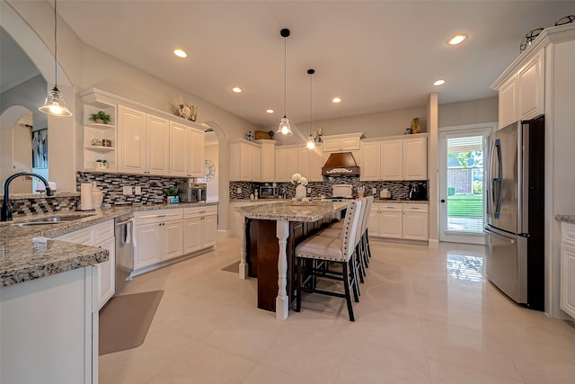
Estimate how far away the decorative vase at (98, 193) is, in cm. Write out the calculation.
Edges: (95, 181), (96, 209)
True span ≈ 32.7 cm
Span in the image = √((96 - 95)² + (209 - 181)²) = 28 px
Focal length ≈ 230 px
Depth = focal length · true span / span in the image = 230 · 32.7 / 28 = 268.6 cm
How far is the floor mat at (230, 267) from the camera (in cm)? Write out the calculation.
Edges: (221, 270), (239, 261)
True span ≈ 28.3 cm
Span in the image = √((239 - 221)² + (270 - 261)²) = 20 px
Depth = focal length · true span / span in the image = 230 · 28.3 / 20 = 325.4 cm
